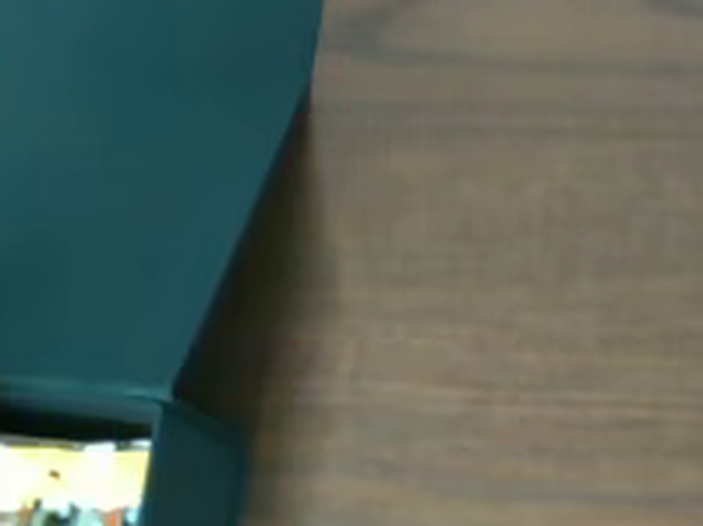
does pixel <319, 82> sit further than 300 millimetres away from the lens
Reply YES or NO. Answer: YES.
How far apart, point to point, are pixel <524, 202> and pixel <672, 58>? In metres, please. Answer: 0.083 metres.
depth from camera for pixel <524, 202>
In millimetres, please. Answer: 469 millimetres.
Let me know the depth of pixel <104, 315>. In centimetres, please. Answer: 42.6 centimetres.
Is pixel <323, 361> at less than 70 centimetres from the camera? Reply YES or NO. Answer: YES.
